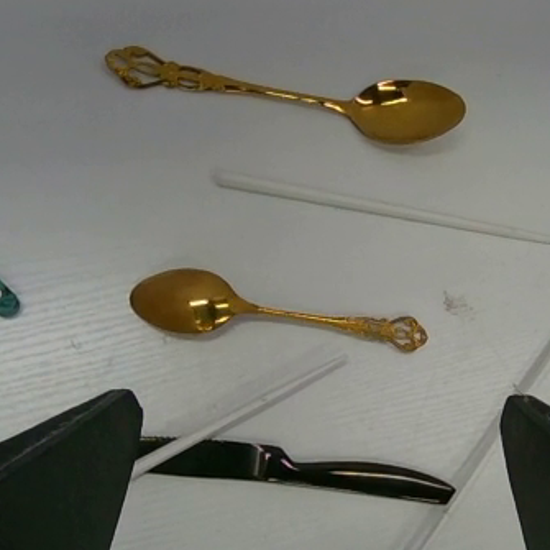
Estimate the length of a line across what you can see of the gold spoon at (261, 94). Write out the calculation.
Real size ≈ 19.5 cm
Endpoints: (119, 77), (462, 119)
Size in the image = √((462 - 119)² + (119 - 77)²) = 346 px
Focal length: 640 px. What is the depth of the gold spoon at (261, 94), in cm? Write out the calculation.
Depth = focal length × real size / size in the image = 640 × 19.5 / 346 = 36.1 cm
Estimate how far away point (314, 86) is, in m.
0.385
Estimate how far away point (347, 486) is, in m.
0.341
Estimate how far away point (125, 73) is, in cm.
35.0
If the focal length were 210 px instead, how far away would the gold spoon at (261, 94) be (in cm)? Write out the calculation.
Depth = focal length × real size / size in the image = 210 × 19.5 / 346 = 11.8 cm
